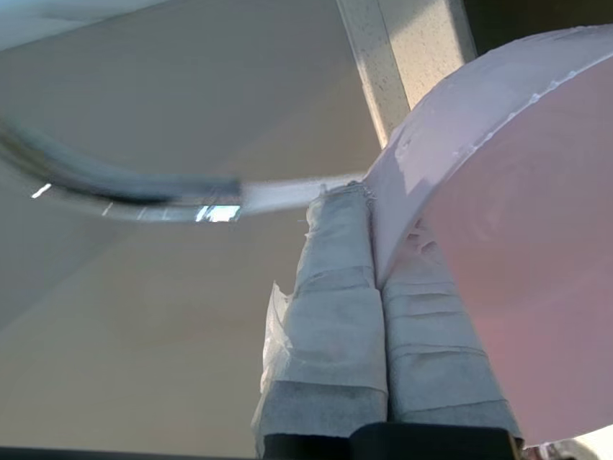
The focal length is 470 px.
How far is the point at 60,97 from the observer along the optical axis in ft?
1.817

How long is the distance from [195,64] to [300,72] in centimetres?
13.1

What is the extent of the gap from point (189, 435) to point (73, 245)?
0.293m

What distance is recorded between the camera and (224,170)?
0.596 meters

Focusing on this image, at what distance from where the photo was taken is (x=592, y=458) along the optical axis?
0.439 metres

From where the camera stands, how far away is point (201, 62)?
22.60 inches

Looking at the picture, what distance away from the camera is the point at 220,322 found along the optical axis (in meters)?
0.622

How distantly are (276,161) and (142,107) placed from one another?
0.573 feet

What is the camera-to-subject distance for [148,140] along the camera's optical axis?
0.575m

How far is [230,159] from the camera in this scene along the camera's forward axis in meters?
0.597

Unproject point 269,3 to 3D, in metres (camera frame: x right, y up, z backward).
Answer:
(-0.047, 0.282, -0.579)

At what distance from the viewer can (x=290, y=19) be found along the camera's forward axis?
58.5 cm

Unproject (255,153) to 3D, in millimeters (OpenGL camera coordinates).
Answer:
(-66, 98, -601)

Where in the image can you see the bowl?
(586, 254)

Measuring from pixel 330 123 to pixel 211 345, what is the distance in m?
0.333
